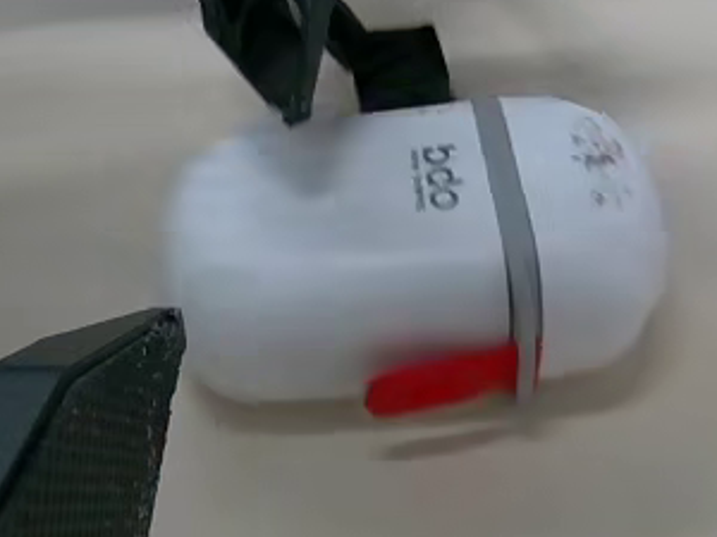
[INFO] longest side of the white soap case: 4.3in
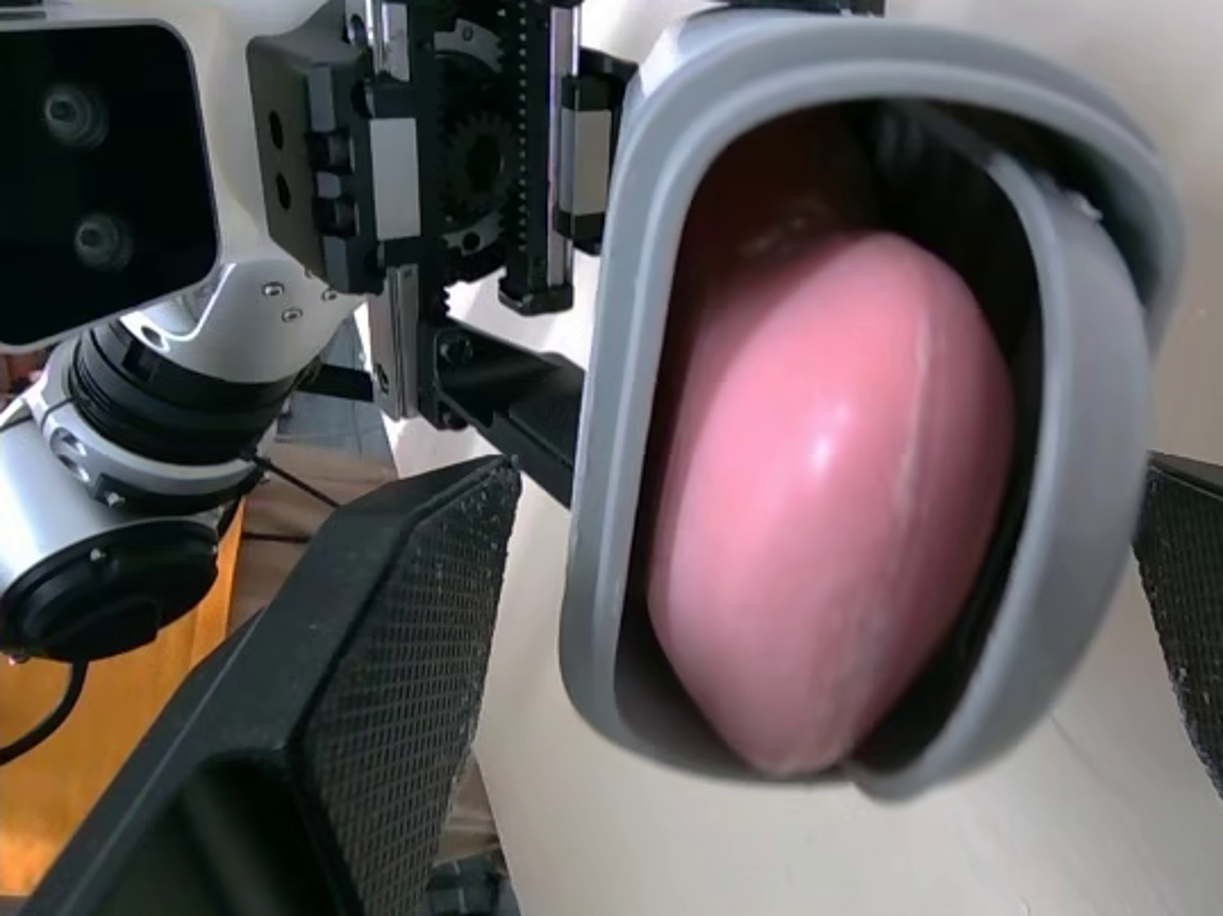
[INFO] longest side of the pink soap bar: 1.6in
